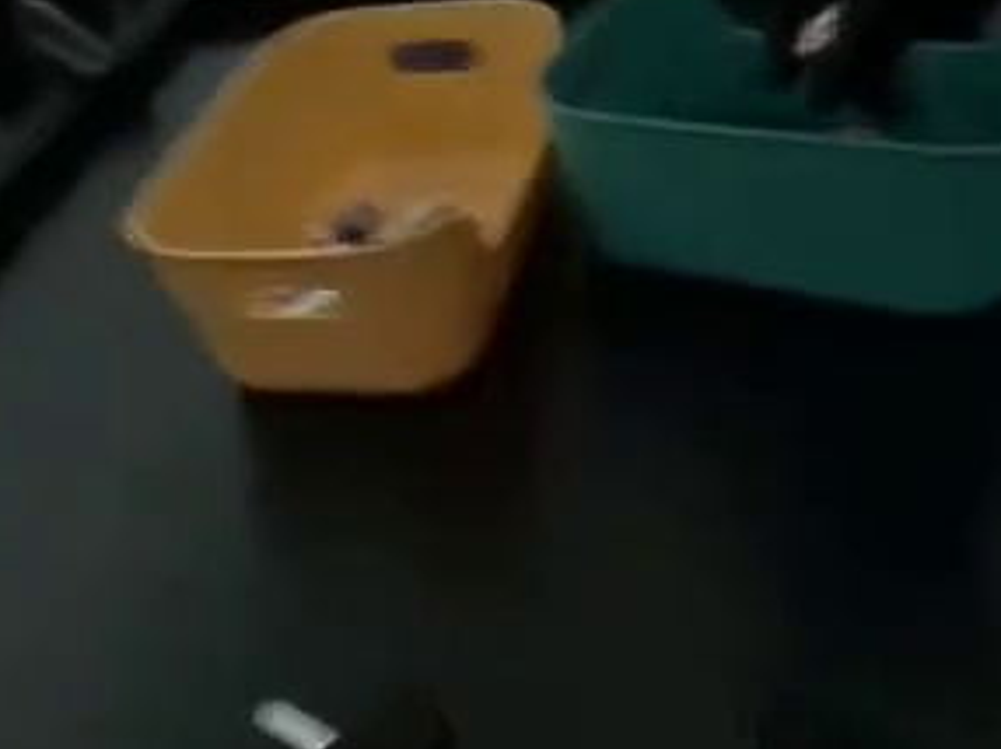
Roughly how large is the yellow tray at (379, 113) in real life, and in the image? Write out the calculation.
Real size ≈ 11.8 cm
Opposite edges: (146, 186), (534, 200)
Size in pixels = √((534 − 146)² + (200 − 186)²) = 388 px
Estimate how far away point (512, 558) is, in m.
0.296
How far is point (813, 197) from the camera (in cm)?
30.5
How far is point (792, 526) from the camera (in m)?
0.285
